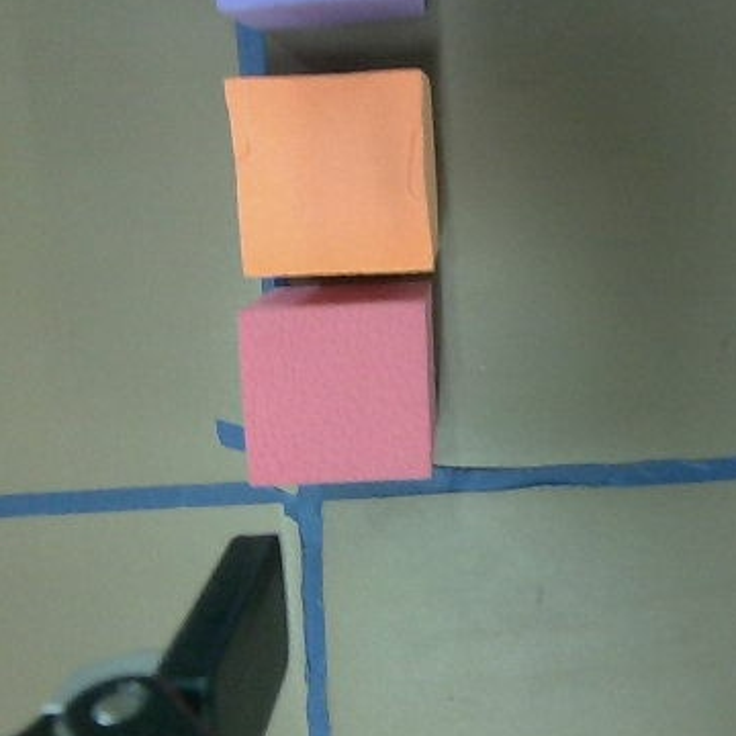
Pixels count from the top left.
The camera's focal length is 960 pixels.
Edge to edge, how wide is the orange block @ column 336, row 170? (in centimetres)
6.2 centimetres
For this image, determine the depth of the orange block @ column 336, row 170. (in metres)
0.298 metres
